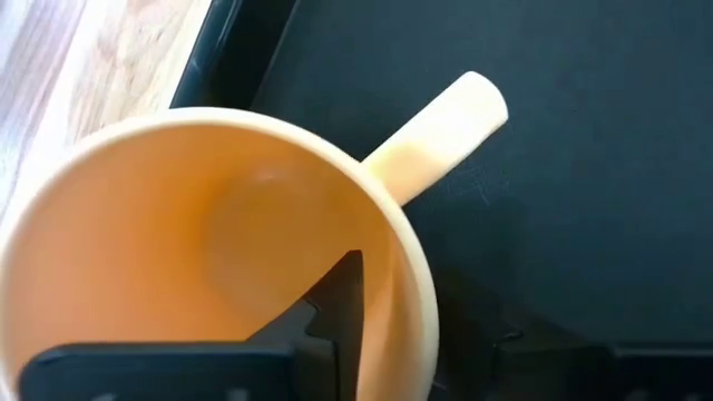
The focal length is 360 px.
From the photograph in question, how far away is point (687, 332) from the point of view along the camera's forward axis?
150 millimetres

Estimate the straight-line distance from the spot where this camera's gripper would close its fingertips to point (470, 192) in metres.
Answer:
0.062

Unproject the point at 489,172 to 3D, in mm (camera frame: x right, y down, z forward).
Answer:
(55, -13, 152)

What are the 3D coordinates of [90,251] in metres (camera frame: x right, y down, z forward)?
(-0.073, 0.013, 0.097)

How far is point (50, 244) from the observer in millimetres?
86

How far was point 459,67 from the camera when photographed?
5.91 inches

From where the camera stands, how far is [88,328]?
0.097 meters

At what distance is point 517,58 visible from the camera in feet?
0.487

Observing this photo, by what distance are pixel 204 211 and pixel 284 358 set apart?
4.39 inches

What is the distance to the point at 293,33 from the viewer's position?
0.516 feet

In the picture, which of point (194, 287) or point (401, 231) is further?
point (194, 287)

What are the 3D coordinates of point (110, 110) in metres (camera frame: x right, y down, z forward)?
(-0.117, -0.044, 0.168)

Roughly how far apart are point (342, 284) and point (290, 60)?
4.52 inches

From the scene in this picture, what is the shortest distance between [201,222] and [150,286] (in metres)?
0.029

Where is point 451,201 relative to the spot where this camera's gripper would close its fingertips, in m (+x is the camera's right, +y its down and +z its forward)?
(0.029, -0.020, 0.044)

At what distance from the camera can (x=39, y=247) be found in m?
0.083

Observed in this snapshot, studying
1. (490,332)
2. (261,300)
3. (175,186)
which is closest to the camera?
(490,332)

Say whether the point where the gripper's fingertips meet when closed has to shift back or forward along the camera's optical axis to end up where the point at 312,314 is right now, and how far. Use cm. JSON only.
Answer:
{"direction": "back", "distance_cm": 4.3}

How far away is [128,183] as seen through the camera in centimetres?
9.6

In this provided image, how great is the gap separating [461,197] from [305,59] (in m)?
0.090

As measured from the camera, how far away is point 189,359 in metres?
0.035

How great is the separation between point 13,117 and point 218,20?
122mm

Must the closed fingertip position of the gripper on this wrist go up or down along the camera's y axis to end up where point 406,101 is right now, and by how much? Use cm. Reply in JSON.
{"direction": "up", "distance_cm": 6.2}

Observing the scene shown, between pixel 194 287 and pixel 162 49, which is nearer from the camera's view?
pixel 194 287

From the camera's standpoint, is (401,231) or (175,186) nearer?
(401,231)

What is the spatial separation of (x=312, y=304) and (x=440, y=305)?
0.098 ft

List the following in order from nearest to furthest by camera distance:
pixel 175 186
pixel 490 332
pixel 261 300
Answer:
1. pixel 490 332
2. pixel 175 186
3. pixel 261 300
